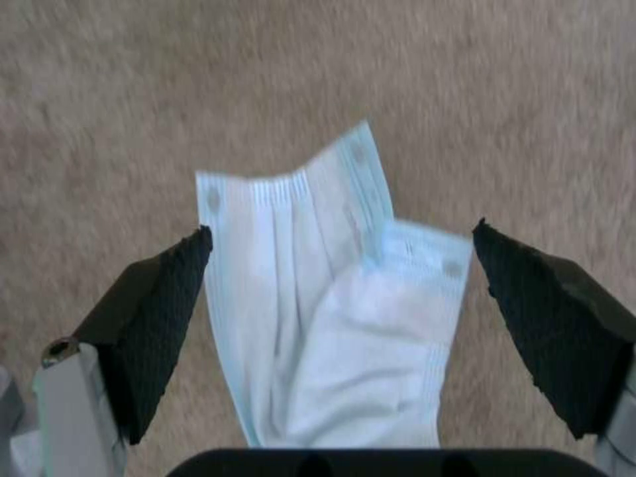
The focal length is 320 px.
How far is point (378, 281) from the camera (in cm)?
15.6
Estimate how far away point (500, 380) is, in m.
0.153
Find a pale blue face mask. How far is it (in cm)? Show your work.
Position in the image: (331, 299)
Endpoints: (208, 301), (465, 277)
Size in pixels = sqrt((465 - 208)^2 + (301 - 277)^2) = 258 px
Real size: about 12.6 cm
Distance from the camera = focal length * real size / size in pixels = 320 * 12.6 / 258 = 15.6 cm
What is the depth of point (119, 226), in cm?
16.1
